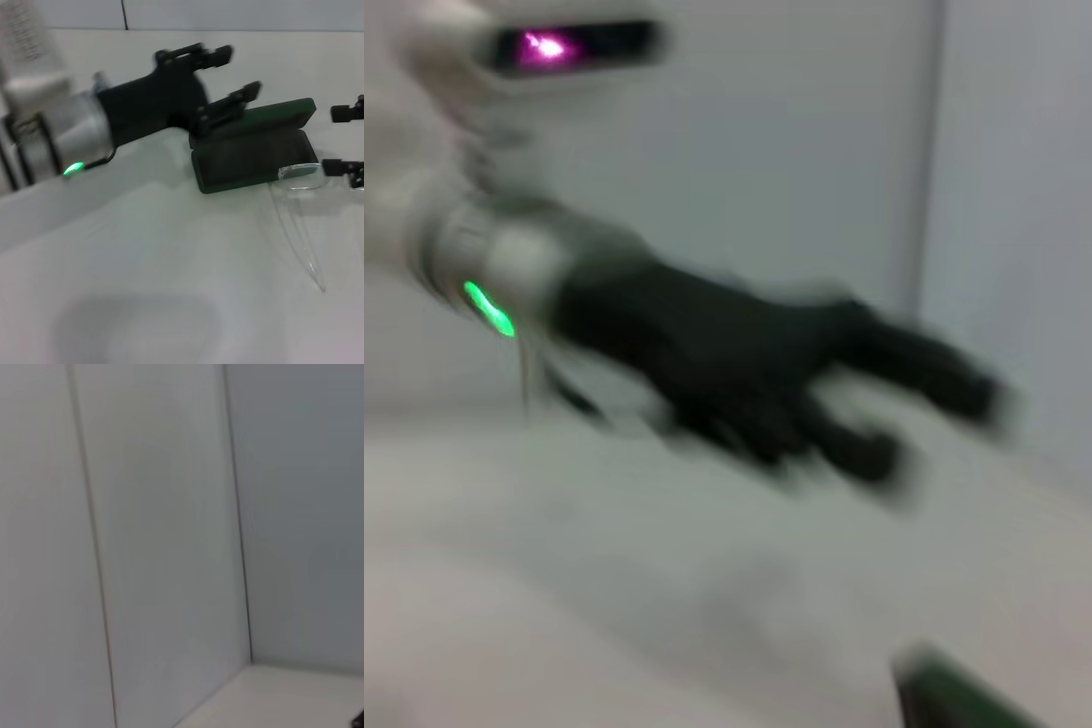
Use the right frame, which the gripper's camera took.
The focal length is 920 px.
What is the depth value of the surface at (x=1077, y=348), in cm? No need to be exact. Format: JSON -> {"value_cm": 68}
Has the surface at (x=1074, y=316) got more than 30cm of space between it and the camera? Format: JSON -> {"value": true}
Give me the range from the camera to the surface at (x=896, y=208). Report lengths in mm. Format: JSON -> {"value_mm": 849}
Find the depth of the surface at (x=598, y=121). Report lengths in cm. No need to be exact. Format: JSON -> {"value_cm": 75}
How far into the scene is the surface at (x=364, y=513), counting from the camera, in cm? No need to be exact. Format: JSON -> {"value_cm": 58}
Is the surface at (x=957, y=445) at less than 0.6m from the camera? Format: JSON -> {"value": false}
